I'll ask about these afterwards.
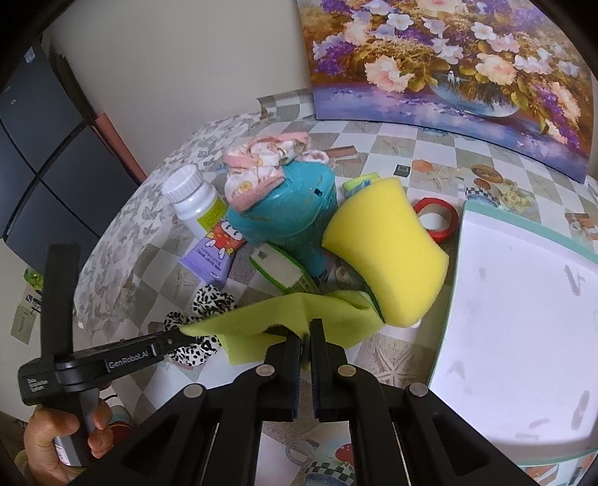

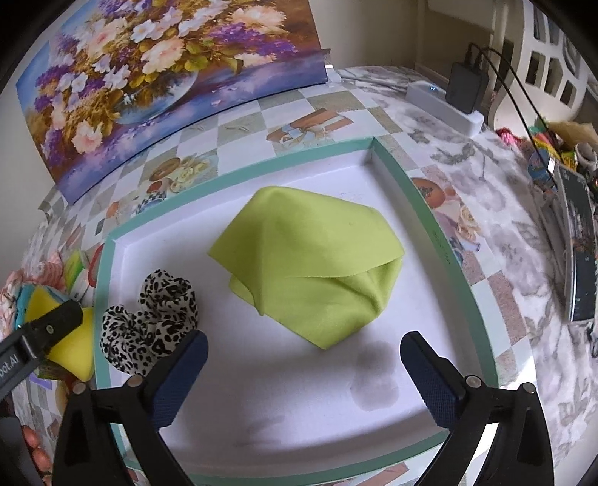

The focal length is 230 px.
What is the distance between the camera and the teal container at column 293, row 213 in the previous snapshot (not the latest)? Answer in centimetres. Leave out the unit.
17
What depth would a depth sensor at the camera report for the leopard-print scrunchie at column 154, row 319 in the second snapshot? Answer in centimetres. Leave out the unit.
14
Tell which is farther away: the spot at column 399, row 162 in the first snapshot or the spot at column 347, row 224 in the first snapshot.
spot at column 399, row 162 in the first snapshot
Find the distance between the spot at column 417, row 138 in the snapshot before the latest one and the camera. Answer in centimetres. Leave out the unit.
32
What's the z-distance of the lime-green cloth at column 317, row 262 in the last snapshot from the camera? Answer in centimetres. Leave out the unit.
12
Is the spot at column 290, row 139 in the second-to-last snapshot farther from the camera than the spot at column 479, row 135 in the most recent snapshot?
no
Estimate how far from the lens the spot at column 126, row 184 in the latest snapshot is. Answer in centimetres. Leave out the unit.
28
